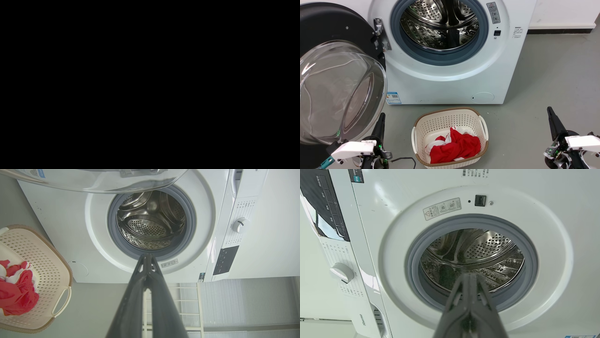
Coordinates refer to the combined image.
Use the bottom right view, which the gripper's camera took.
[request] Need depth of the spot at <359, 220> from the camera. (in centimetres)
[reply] approx. 44.5cm
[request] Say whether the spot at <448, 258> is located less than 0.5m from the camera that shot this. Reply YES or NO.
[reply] NO
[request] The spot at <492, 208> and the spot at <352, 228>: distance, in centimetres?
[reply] approx. 29.7cm
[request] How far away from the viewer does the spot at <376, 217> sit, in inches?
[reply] approx. 17.2in
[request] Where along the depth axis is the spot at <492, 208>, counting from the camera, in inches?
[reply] approx. 16.9in
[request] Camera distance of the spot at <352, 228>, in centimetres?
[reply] approx. 45.7cm
